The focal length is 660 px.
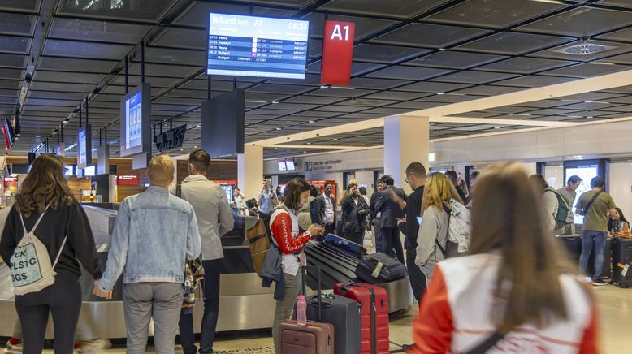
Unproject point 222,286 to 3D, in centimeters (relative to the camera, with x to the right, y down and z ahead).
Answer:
(-110, 129, 786)

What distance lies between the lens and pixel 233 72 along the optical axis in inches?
252

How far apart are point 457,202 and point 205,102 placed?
3.63m

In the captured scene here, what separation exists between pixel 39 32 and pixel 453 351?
24.4ft

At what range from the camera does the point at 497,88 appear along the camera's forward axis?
1205 cm

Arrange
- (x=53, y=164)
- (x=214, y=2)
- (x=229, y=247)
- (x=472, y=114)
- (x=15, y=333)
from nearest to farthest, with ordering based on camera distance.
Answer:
1. (x=53, y=164)
2. (x=15, y=333)
3. (x=214, y=2)
4. (x=229, y=247)
5. (x=472, y=114)

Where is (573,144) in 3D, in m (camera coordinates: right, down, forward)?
(6.66, -0.85, 17.22)

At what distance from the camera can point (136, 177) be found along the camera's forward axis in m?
35.9

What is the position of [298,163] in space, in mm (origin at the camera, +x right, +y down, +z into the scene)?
(-889, -682, 33812)

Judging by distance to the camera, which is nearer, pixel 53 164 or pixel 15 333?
pixel 53 164

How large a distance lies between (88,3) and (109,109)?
8.75 metres

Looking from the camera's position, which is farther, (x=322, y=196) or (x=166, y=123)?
(x=166, y=123)

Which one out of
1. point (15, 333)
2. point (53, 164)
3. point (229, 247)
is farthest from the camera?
point (229, 247)

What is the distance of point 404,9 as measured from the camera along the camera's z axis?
671cm

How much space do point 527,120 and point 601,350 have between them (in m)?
17.0

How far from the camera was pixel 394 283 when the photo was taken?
7.94m

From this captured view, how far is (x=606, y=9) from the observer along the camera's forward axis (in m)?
6.71

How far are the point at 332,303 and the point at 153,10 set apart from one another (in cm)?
373

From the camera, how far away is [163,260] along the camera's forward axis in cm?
426

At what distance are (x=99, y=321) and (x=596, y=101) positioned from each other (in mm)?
10968

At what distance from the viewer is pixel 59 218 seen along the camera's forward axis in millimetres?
3943

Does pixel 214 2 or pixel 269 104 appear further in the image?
pixel 269 104

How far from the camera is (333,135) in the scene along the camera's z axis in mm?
22344
